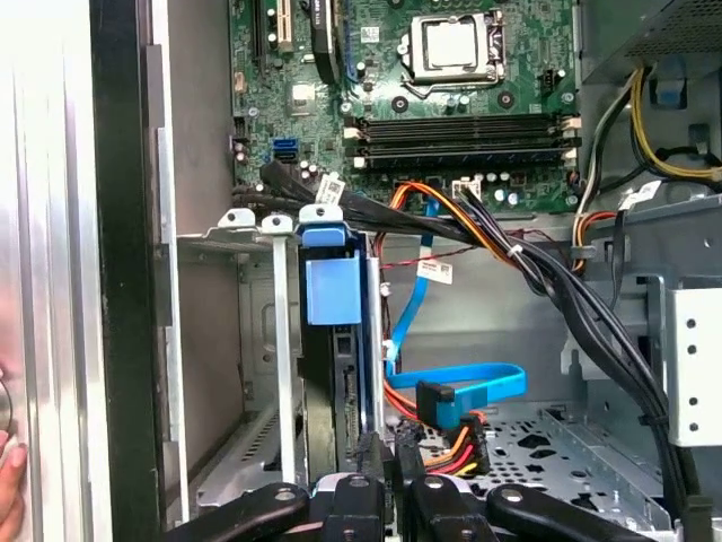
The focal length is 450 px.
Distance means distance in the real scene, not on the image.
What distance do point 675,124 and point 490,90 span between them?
139 millimetres

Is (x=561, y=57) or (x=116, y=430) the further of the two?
(x=561, y=57)

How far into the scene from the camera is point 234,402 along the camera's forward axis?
0.986ft

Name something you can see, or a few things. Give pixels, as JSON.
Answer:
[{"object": "blue data cable", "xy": [456, 383]}]

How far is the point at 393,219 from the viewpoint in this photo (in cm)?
25.6

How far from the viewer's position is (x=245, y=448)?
244 mm

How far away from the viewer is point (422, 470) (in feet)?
0.43

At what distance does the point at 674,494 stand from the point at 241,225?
8.49 inches

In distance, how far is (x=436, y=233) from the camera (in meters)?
0.27

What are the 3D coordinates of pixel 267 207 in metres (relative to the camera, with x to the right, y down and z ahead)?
(-0.056, -0.043, 0.272)

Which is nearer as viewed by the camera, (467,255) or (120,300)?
(120,300)

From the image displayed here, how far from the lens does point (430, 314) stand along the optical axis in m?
0.34

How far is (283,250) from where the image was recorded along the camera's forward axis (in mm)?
182

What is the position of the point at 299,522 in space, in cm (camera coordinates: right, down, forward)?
(-1.4, 5.7, 10.3)

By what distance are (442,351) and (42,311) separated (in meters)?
0.31

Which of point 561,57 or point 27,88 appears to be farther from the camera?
point 27,88

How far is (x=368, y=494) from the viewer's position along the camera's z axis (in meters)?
0.11

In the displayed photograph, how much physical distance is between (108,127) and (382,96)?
0.20 m
